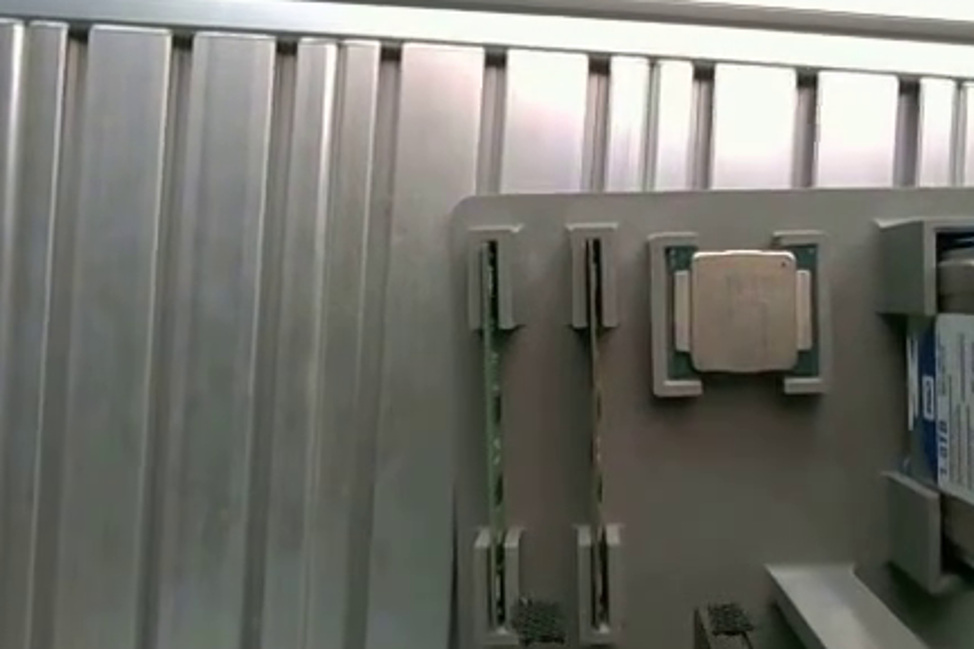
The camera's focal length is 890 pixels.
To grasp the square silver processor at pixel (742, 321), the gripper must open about 4.7 cm.
